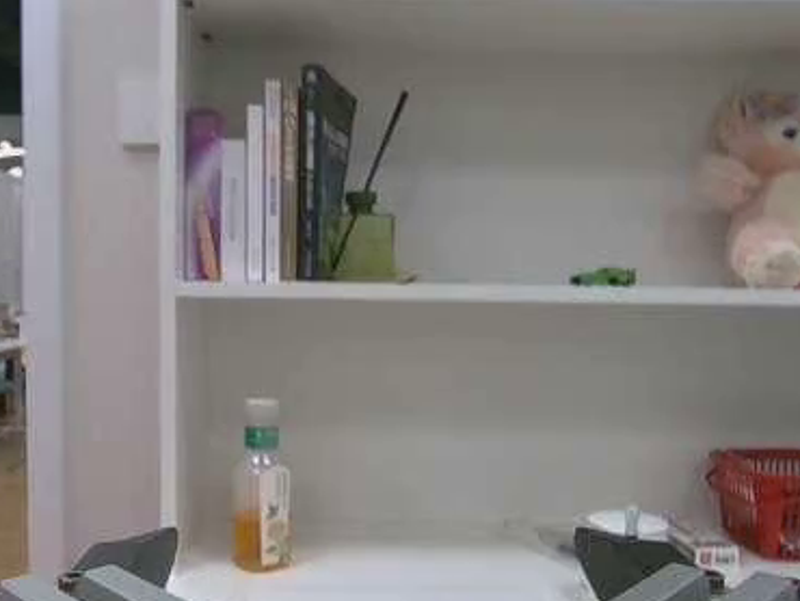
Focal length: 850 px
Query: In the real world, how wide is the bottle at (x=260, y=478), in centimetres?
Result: approx. 6.4 centimetres
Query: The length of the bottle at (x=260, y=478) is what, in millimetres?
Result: approx. 207 millimetres
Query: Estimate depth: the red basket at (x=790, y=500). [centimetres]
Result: approx. 105.8 centimetres
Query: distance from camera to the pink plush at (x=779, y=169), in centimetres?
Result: approx. 110.8 centimetres
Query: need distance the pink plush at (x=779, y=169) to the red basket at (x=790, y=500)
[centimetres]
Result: approx. 42.7 centimetres
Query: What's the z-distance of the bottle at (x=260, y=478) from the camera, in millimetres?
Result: approx. 1009 millimetres
